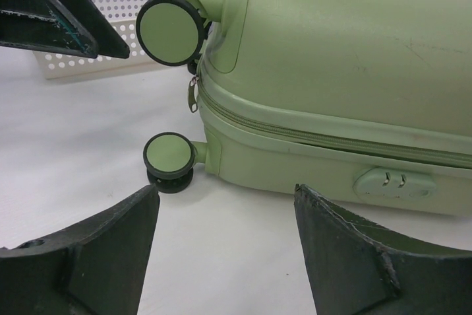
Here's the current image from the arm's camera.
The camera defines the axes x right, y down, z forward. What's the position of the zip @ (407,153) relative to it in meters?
(0.163, -0.004, 0.258)
